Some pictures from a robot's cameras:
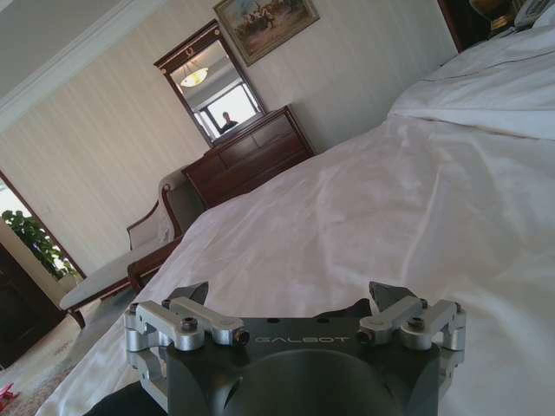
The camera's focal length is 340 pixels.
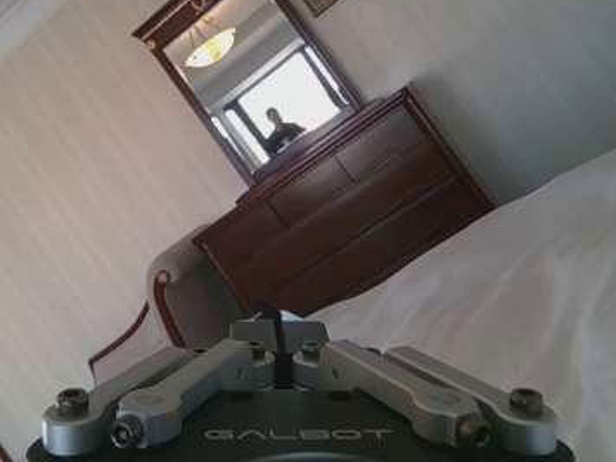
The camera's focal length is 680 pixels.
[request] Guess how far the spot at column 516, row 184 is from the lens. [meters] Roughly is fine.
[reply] 3.2 m
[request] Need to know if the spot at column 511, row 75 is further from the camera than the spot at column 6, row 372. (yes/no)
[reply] No
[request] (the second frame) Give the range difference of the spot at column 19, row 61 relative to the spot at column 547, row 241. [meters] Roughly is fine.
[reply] 2.5 m
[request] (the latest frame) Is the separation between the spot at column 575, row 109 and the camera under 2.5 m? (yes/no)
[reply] No
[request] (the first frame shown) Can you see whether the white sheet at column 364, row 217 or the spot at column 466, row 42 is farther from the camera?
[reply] The spot at column 466, row 42
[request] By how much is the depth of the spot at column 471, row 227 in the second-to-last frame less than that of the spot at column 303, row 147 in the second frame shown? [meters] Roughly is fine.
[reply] 2.8 m
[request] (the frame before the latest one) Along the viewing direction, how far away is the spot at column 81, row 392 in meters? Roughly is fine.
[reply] 0.6 m
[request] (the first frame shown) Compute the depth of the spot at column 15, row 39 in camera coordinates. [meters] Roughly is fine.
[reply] 2.8 m
